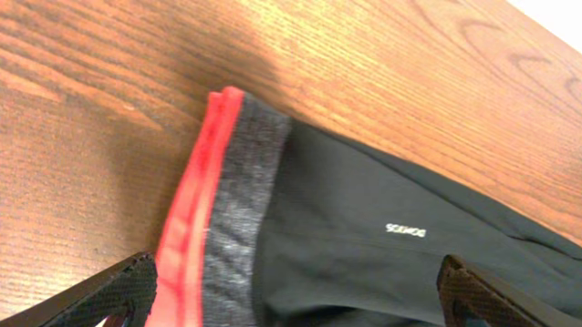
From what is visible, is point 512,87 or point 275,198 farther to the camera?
point 512,87

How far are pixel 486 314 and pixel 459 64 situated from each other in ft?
1.19

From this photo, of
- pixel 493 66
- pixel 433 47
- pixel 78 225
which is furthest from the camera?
pixel 493 66

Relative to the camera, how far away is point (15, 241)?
16.0 cm

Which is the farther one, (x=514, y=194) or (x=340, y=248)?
(x=514, y=194)

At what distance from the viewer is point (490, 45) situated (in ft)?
1.29

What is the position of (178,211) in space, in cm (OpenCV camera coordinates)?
(-7.1, 3.1, 18.8)

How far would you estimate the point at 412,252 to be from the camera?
267 mm

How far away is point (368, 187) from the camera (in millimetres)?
262

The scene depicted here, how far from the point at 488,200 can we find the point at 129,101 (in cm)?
36.1

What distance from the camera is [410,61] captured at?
1.052 feet

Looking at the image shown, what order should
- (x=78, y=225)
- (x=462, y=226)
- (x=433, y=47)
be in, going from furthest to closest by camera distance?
(x=433, y=47)
(x=462, y=226)
(x=78, y=225)

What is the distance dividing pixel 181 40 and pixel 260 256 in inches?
6.67

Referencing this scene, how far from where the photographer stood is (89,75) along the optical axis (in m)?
0.19

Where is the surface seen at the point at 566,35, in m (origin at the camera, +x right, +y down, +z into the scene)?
(0.452, -0.211, 0.478)

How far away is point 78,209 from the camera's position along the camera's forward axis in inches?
6.87

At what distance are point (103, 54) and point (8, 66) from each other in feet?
0.16

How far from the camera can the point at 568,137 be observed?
1.406 ft

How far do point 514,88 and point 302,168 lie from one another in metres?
0.35

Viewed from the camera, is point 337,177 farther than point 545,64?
No

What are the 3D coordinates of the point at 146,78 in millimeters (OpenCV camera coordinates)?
(-100, -59, 206)

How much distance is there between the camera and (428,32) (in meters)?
0.34

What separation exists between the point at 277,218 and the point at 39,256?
14.2cm
